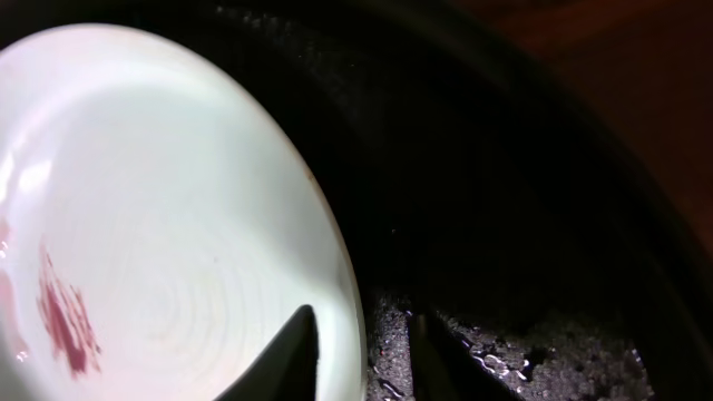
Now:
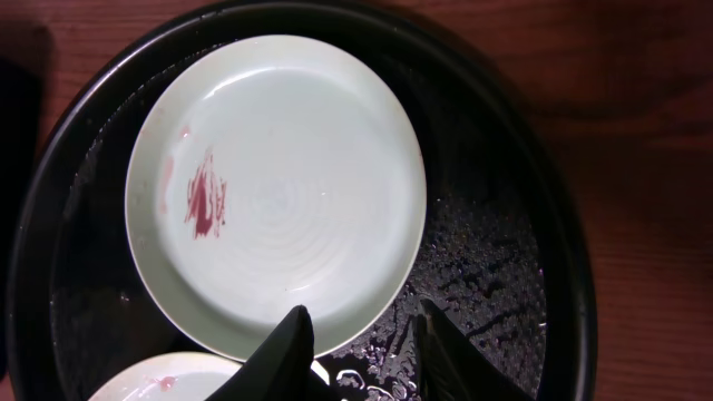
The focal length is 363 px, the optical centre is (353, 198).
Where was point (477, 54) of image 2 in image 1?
out of view
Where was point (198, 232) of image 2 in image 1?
[75, 369]
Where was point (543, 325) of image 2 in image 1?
out of view
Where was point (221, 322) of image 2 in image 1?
out of view
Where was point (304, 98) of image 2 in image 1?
[127, 129]
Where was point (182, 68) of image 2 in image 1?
out of view
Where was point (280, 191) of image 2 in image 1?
[150, 283]
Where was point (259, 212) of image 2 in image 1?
[136, 322]
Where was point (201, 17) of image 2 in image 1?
out of view
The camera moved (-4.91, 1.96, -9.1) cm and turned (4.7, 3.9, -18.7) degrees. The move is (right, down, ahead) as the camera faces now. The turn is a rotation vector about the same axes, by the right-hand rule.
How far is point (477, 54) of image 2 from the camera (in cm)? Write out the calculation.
Match in image 1: out of view, so can't triangulate
Estimated depth ≈ 20.1 cm
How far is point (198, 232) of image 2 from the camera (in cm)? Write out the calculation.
Match in image 1: (75, 369)
Lens distortion: small
Without the rotation = (75, 369) rotated by (-4.7, -3.9, 18.7) degrees = (-27, 304)
Disparity in x = -27 − 198 = -225 px
Pixels from centre = -27 − 353 = -380 px
Depth = (focal length × move right − pixels from centre × move ahead) / disparity = (363 × (-4.91) − (-380) × (-9.1)) / (-225) = (-1782.33 − 3458) / (-225) = -5240.33 / (-225) = 23.3 cm
